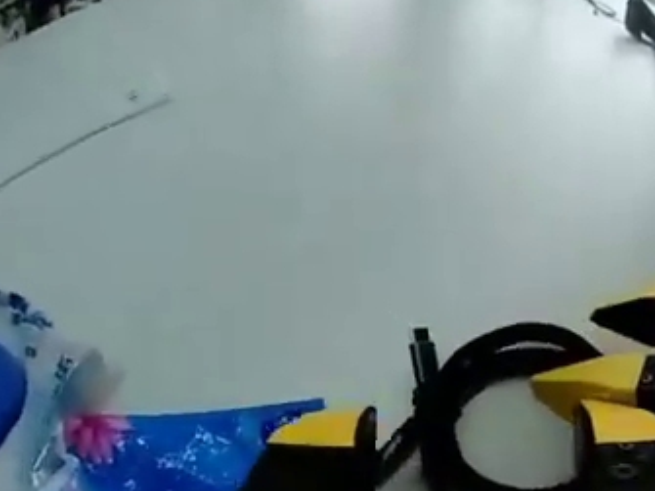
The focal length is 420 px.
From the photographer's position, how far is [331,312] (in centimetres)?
20.5

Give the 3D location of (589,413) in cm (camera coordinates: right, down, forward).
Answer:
(6.7, 4.8, 8.9)

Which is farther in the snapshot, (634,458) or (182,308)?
(182,308)

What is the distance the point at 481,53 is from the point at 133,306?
427 mm

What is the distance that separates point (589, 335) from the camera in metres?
0.183

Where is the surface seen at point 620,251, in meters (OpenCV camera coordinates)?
(0.188, 0.005, 0.219)

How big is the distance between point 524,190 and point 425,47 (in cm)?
24.6

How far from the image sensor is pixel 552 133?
308mm

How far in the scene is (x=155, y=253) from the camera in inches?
9.19

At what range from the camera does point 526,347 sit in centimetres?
17.3

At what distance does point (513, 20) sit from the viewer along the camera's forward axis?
1.701 ft

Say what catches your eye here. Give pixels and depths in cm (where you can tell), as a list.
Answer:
- blue foil packet [169,466]: 14.7 cm
- white table [384,124]: 31.0 cm
- long white strip [53,153]
- coiled black cable [485,413]

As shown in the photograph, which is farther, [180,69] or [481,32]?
[481,32]

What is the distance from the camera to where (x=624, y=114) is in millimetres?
343

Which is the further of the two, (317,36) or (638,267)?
(317,36)

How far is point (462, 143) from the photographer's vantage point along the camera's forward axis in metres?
0.295

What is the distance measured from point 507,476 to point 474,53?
0.427 meters

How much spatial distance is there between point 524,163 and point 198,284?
24.1 centimetres
